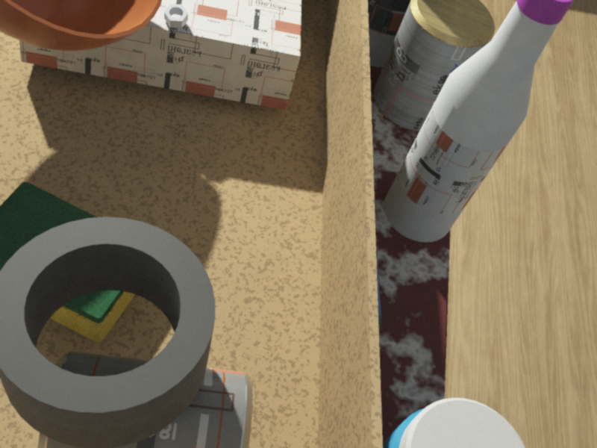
How much deeper does the bottle seen at (x=471, y=124) sit in the image than pixel (x=497, y=437)? 12.8 cm
Between pixel (x=0, y=259) and pixel (x=456, y=267), what's closest to the camera? Pixel (x=0, y=259)
What is the true 3D distance from the nut seen at (x=178, y=11) to the can seen at (x=429, y=56)? 20.5 cm
